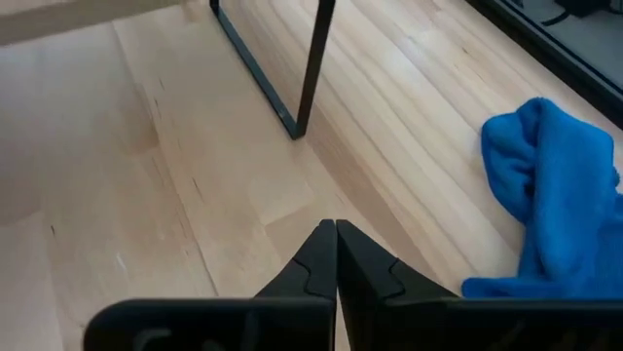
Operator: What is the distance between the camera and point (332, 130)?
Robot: Approximately 0.284 m
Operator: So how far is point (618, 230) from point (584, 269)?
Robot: Approximately 0.046 m
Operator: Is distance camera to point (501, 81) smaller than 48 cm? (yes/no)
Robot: Yes
